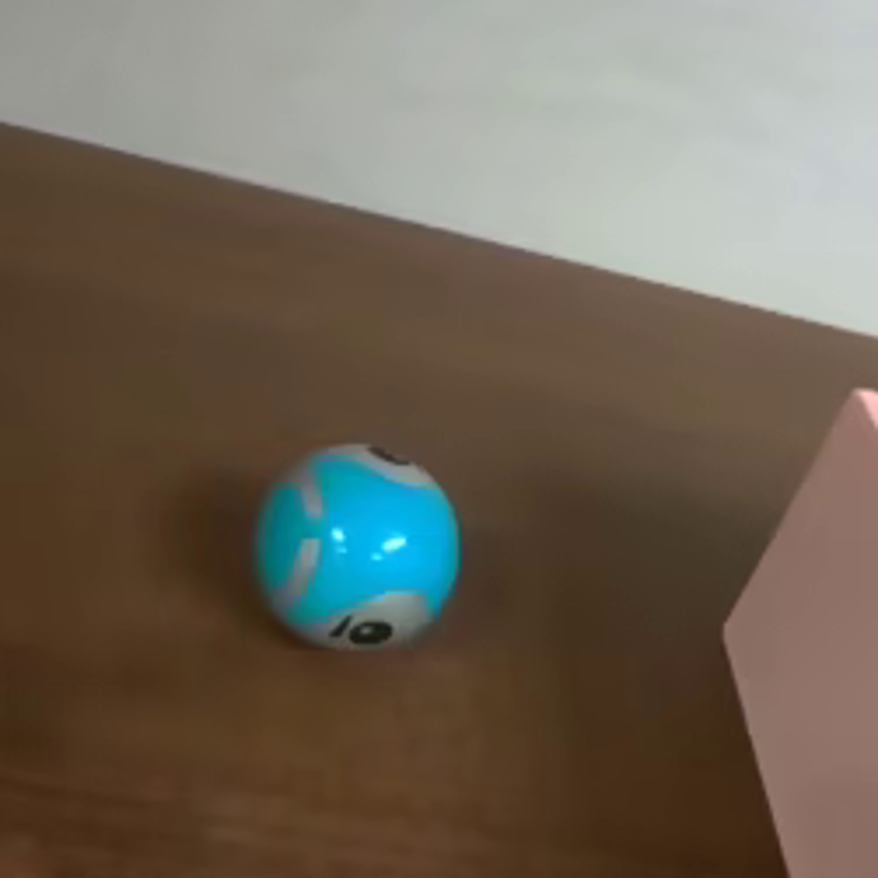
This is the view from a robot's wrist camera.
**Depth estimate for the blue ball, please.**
It's about 31.1 cm away.

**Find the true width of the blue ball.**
Close to 5.7 cm.

